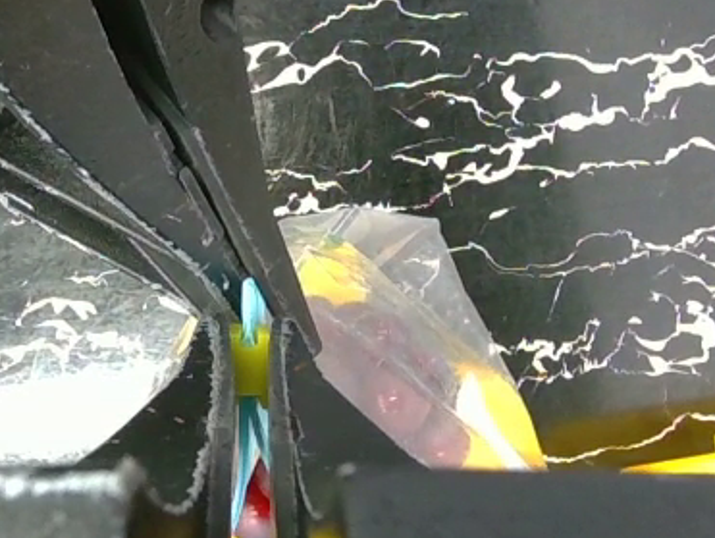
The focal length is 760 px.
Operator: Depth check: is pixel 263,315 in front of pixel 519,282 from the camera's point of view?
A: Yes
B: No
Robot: A: Yes
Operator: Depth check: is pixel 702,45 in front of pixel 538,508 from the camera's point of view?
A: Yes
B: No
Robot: B: No
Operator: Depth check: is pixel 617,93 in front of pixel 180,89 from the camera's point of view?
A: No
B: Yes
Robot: A: No
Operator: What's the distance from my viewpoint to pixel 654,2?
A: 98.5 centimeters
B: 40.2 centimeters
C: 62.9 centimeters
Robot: B: 40.2 centimeters
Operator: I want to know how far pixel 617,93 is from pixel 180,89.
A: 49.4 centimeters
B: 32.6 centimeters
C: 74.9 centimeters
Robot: B: 32.6 centimeters
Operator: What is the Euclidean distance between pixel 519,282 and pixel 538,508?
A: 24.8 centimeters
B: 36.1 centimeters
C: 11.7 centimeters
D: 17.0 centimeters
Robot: B: 36.1 centimeters
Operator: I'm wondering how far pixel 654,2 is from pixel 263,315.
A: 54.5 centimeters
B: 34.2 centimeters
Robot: B: 34.2 centimeters
